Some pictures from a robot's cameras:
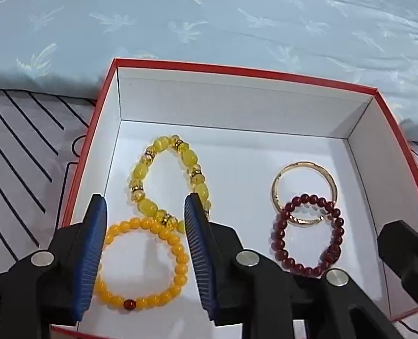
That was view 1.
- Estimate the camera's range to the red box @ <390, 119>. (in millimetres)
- 223 mm
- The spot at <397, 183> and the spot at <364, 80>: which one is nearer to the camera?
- the spot at <397, 183>
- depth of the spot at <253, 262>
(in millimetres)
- 83 mm
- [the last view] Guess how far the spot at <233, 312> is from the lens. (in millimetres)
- 73 mm
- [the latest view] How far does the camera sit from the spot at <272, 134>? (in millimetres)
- 272 mm
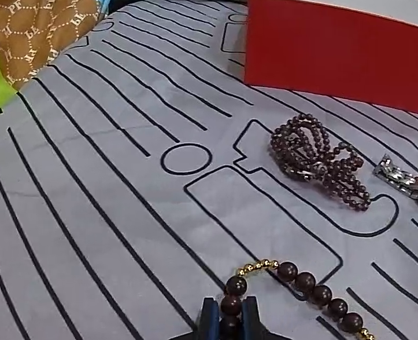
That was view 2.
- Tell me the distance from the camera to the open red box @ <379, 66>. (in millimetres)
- 211 mm
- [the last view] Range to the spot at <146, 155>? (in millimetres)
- 187 mm
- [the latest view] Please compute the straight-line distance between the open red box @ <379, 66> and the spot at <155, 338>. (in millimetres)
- 208 mm
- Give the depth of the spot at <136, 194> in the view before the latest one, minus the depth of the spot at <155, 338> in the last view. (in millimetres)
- 93 mm
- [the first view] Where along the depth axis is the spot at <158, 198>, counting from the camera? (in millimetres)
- 215 mm
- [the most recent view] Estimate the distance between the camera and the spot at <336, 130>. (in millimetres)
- 203 mm
